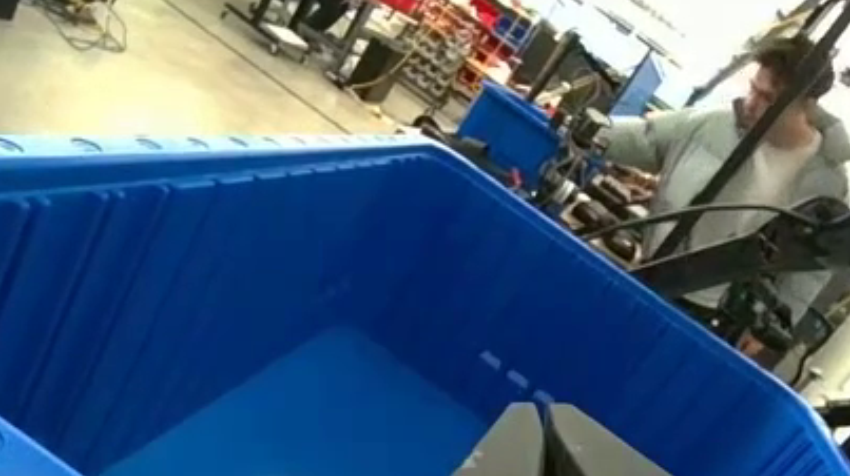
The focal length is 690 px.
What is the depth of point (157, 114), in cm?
334.9
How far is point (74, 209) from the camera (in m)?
0.228
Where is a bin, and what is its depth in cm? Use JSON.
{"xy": [503, 123], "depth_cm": 210.2}
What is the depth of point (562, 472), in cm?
8.9
